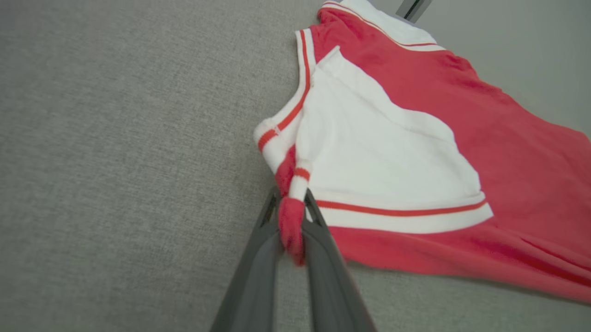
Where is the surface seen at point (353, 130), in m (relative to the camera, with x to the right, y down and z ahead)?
(0.041, -0.032, 0.159)

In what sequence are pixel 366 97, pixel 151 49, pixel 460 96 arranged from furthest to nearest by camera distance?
1. pixel 460 96
2. pixel 366 97
3. pixel 151 49

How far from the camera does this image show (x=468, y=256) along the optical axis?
5.98 inches

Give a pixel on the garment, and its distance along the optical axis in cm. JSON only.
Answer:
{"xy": [415, 138], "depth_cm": 17.5}

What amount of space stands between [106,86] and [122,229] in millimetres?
85

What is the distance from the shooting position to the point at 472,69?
0.869ft

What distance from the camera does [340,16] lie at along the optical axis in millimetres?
223

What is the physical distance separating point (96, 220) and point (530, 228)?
0.310 metres

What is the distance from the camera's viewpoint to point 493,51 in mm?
660

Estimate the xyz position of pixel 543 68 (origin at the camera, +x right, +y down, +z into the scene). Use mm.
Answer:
(784, -347, 669)

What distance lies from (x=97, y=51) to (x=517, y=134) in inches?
15.07

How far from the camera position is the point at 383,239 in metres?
0.136

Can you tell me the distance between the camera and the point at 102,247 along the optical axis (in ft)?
0.320

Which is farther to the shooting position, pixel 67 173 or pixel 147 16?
pixel 147 16

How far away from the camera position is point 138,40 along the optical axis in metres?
0.146

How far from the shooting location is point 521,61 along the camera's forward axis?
0.665 metres

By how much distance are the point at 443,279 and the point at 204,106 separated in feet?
0.632

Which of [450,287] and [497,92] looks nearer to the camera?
[450,287]
